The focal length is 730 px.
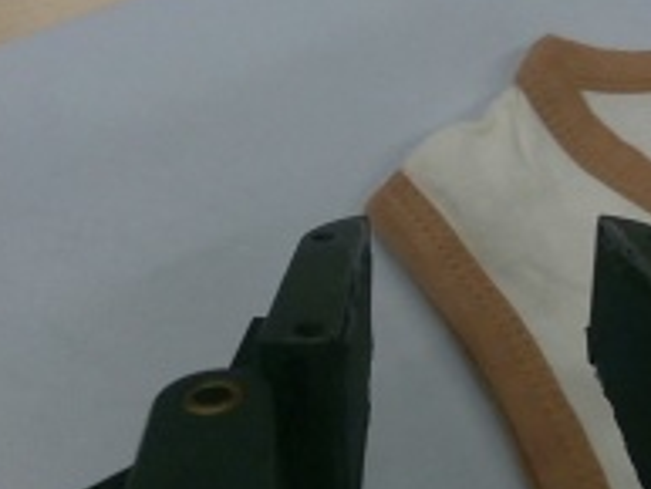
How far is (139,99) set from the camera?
17.3 cm

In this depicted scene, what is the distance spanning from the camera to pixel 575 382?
0.434 feet

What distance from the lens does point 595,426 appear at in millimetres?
128

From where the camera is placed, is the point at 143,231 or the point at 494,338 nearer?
the point at 494,338

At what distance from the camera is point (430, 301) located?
14.3 cm

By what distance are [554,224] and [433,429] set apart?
0.162 ft

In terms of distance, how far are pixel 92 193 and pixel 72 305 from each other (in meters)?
0.03

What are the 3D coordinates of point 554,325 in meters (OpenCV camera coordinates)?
(0.044, 0.016, 0.138)

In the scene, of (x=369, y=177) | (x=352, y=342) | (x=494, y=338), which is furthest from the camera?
(x=369, y=177)

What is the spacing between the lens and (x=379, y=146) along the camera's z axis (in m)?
0.16

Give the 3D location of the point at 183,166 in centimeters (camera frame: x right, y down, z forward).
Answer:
(-3.0, -1.7, 16.4)

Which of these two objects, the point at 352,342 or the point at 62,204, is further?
the point at 62,204

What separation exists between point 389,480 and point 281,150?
74 mm

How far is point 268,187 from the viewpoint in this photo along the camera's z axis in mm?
159

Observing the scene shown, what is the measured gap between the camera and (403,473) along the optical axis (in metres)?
0.13

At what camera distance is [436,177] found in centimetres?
15.5

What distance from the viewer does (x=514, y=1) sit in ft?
0.58

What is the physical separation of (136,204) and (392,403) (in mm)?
69

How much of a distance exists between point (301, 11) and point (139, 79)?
4.2 cm

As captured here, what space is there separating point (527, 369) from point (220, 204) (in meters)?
0.07

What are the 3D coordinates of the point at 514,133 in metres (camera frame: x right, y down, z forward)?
(0.042, -0.025, 0.158)

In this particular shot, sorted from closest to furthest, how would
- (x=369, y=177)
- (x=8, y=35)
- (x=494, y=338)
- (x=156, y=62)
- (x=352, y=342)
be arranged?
(x=352, y=342), (x=494, y=338), (x=369, y=177), (x=156, y=62), (x=8, y=35)

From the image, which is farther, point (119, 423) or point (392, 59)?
point (392, 59)
